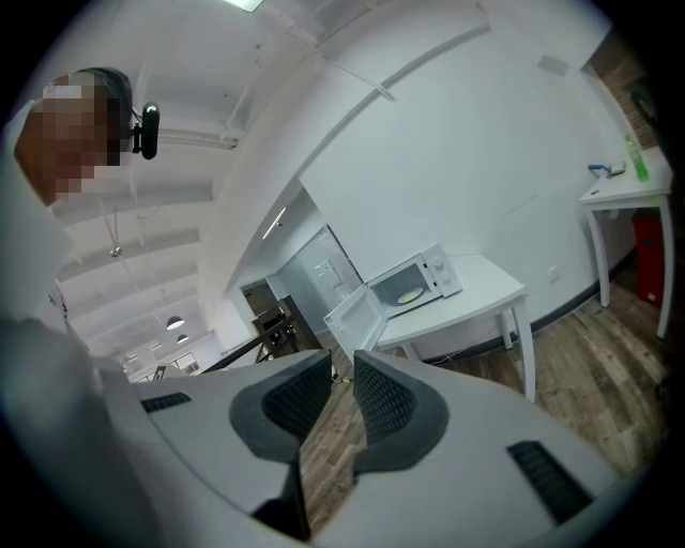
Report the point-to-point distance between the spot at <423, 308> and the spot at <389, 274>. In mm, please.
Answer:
250 millimetres.
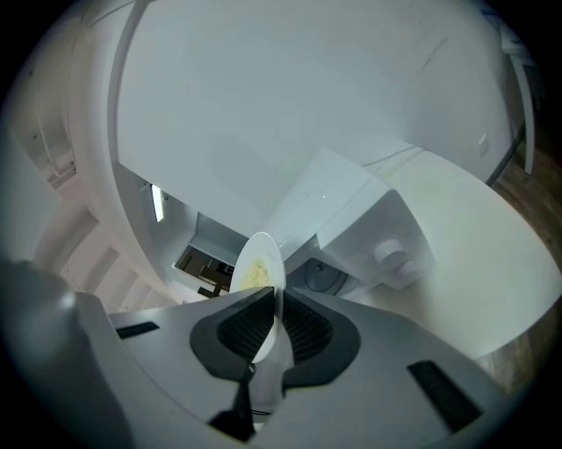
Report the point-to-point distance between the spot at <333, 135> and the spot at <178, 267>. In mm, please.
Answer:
4775 millimetres.
